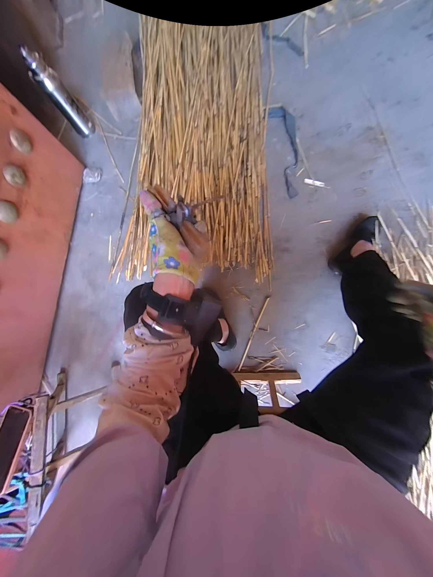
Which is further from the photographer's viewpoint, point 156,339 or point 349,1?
point 349,1

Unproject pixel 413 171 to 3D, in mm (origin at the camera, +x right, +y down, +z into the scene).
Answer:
(760, -451, 782)

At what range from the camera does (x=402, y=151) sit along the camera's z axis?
0.813 m

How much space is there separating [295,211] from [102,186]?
829mm

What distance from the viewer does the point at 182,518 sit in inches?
5.88

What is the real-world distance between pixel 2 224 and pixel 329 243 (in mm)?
1074

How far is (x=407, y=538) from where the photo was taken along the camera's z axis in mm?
162

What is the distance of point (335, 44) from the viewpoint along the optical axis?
0.910 meters

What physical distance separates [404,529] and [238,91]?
3.971ft

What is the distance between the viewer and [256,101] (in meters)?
0.856

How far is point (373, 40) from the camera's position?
0.902 m

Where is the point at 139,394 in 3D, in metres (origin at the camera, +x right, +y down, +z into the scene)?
(-0.097, 0.134, 0.257)

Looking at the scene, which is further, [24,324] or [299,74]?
[299,74]

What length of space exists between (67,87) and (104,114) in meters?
0.296

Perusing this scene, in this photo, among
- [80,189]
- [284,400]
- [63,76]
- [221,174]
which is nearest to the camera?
[284,400]

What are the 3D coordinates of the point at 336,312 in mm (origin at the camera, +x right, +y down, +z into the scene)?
(424, 83, 717)

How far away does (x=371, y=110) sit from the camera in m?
0.845

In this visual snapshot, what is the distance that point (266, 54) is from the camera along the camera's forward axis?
2.950 ft

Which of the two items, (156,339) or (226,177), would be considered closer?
(156,339)

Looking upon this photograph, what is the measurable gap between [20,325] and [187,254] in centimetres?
77.8

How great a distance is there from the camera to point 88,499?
0.153 m

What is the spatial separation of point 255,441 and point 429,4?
1.777 m

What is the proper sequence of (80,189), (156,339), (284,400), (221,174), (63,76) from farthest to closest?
1. (63,76)
2. (80,189)
3. (221,174)
4. (284,400)
5. (156,339)
